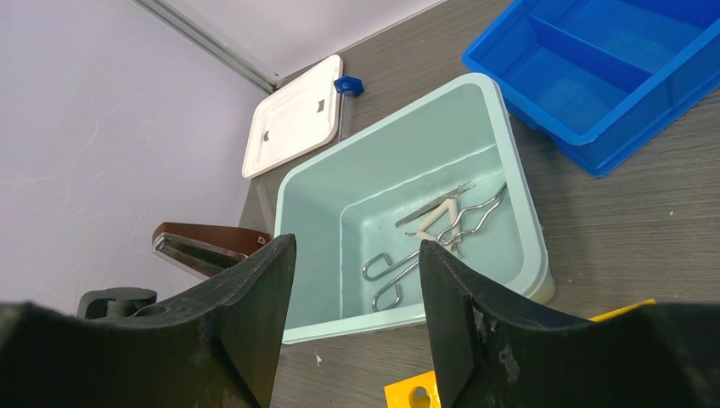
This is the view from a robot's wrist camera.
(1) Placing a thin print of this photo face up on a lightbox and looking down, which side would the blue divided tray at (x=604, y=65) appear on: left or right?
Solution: right
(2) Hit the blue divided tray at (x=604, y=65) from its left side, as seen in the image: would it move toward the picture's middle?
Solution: no
